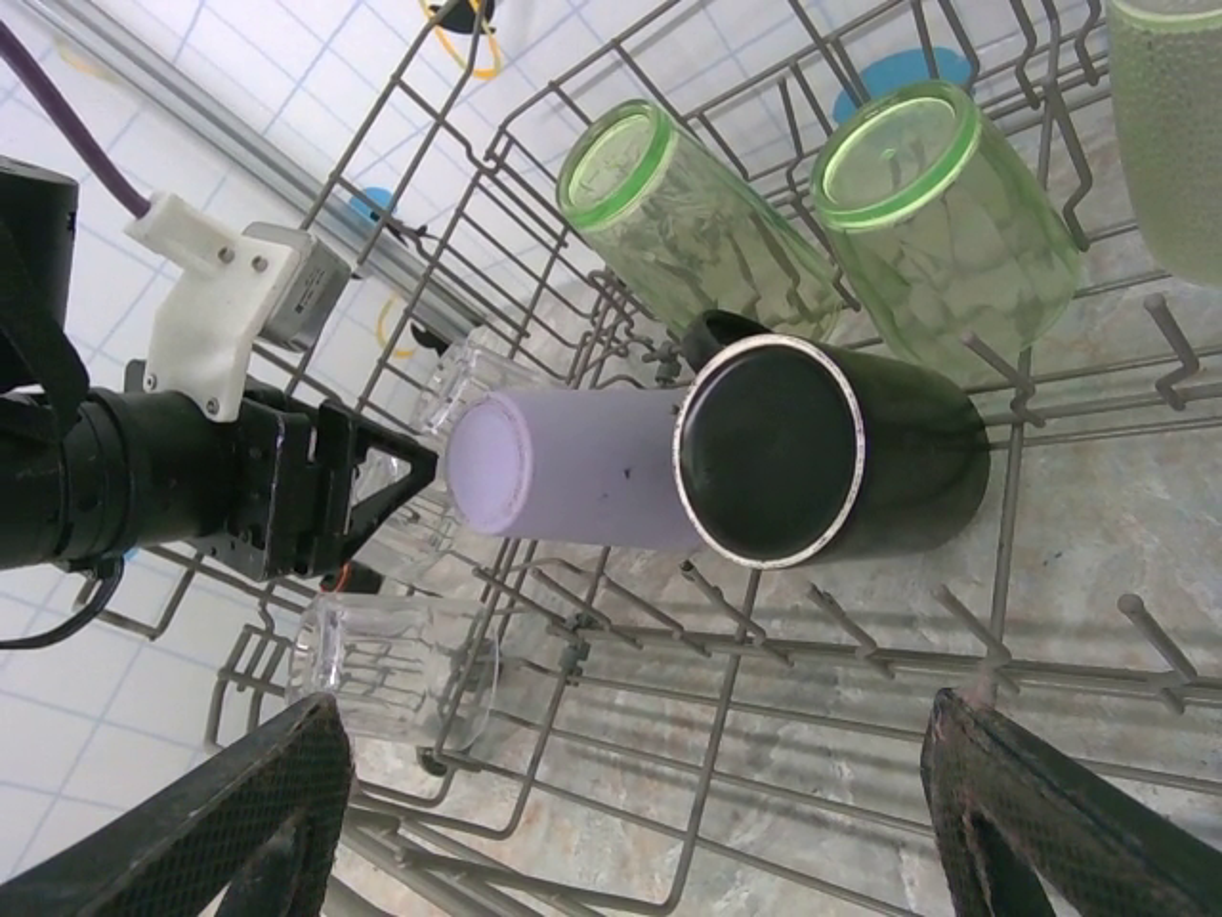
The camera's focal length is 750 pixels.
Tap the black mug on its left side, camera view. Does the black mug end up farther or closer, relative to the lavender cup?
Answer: farther
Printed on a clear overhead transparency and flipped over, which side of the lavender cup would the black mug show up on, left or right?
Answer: left
